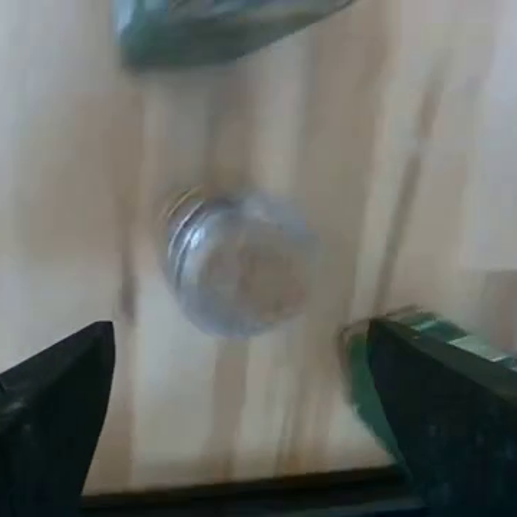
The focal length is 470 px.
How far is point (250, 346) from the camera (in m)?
0.202
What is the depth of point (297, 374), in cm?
21.1
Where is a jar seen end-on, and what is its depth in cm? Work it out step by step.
Pixel: (243, 262)
Endpoints: (162, 262), (307, 269)
Size in the image = √((307 - 162)² + (269 - 262)²) = 145 px
Actual size ≈ 6.0 cm
Depth = focal length · actual size / size in the image = 470 · 6.0 / 145 = 19.4 cm
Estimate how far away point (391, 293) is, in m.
0.208
